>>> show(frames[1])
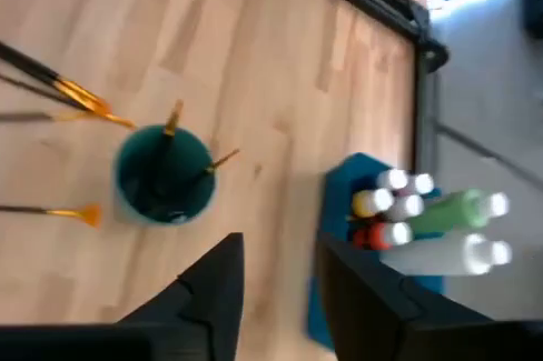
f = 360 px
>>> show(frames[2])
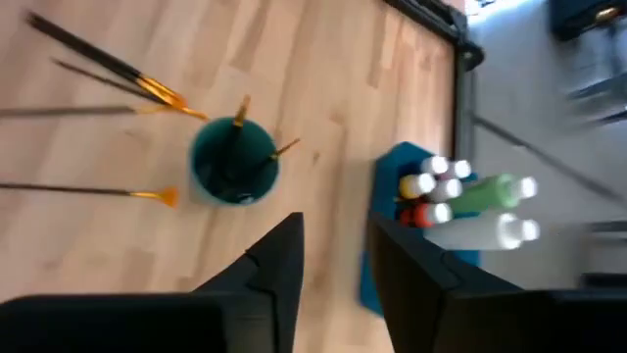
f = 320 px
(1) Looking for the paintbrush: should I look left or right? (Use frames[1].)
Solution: Left.
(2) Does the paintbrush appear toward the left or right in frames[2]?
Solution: Left.
